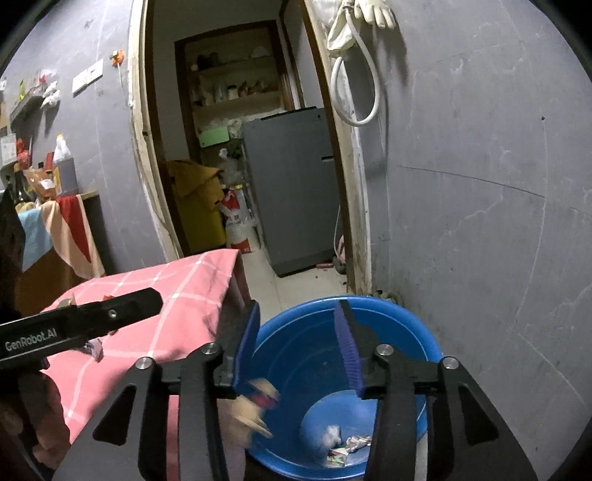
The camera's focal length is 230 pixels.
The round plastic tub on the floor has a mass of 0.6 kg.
[request] Given the point at x=212, y=106 and the grey appliance near x=292, y=185, return the one farther from the camera.
[reply] The point at x=212, y=106.
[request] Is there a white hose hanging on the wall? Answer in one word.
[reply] Yes
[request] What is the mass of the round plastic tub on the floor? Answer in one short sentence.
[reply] The tub has a mass of 0.6 kg.
[request] Where along the depth axis is the point at x=204, y=337, counting from the camera? A rough figure will do.
[reply] 0.21 m.
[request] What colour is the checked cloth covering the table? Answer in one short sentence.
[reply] The checked cloth is pink with white lines.
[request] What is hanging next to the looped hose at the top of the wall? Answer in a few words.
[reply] A white glove
[request] Let me know whether the basin near x=389, y=307 is farther from the camera than 0.2 m.
[reply] Yes.
[request] Compute the depth of the point at x=212, y=372 in camera coordinates. A rough figure will do.
[reply] 0.07 m.
